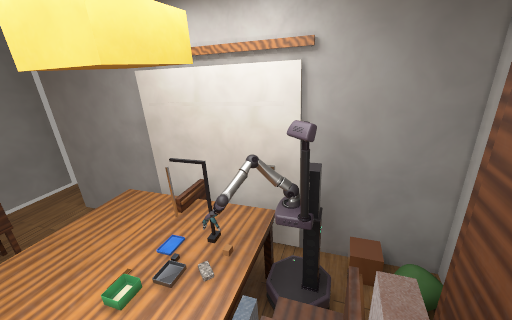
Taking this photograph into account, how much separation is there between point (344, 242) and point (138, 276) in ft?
6.291

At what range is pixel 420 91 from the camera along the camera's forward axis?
5.862ft

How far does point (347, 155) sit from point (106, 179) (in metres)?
3.213

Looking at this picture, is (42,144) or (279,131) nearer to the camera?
(279,131)

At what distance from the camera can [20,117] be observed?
3892 millimetres

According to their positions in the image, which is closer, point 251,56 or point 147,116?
point 251,56

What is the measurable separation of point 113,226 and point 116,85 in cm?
162.5

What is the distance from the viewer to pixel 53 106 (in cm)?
321.0

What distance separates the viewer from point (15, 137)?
3.850 metres

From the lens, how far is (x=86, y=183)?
357.8 centimetres

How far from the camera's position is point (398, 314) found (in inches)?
27.13

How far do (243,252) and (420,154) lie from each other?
1.605 metres

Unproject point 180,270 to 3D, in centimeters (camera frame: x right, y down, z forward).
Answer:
(-48.4, 70.9, 152.9)

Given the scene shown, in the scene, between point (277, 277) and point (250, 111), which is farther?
point (250, 111)

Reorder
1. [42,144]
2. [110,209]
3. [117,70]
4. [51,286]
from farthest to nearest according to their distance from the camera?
1. [42,144]
2. [117,70]
3. [110,209]
4. [51,286]

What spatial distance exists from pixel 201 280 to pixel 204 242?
346mm

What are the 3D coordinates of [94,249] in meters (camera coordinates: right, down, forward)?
(-1.197, 0.664, 1.768)

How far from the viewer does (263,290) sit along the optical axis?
7.184ft

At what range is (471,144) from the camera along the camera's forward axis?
1.799 metres

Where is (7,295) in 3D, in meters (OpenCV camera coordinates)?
(-1.489, 0.812, 1.429)

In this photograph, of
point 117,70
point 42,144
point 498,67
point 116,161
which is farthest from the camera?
point 42,144

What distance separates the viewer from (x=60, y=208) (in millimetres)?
3792

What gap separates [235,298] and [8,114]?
471.7cm
